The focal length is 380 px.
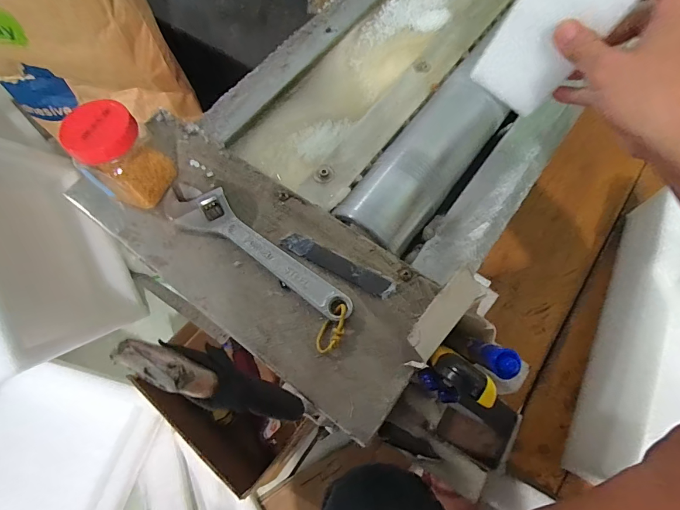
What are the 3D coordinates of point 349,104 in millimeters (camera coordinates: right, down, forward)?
(12, -181, 453)

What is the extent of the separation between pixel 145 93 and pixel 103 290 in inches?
17.64

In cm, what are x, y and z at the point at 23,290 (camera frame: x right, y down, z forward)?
(-54.7, 6.2, 64.9)

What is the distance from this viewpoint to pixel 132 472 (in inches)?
31.63

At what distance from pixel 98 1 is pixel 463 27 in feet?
1.685

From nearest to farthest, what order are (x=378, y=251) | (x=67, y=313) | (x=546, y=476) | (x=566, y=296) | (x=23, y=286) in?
(x=378, y=251)
(x=546, y=476)
(x=566, y=296)
(x=23, y=286)
(x=67, y=313)

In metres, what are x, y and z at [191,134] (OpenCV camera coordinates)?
(-0.147, -0.119, 0.372)

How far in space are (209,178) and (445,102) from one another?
25.1 centimetres

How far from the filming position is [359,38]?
492 millimetres

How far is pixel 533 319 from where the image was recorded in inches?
22.88

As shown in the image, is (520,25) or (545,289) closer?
(520,25)

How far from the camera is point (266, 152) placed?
0.420 metres

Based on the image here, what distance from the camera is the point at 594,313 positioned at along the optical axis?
0.572 meters

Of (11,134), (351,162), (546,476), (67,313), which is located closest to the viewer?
(351,162)

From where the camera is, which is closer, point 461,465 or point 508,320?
point 461,465

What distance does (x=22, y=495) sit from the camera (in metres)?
0.787

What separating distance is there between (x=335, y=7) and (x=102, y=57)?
1.348 ft

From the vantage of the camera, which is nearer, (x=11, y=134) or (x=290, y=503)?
(x=290, y=503)

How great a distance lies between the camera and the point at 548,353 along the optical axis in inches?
22.04

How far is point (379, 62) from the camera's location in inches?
18.62

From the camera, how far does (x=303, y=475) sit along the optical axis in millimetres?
813

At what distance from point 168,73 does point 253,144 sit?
0.415 metres

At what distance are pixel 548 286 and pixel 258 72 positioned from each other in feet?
1.752
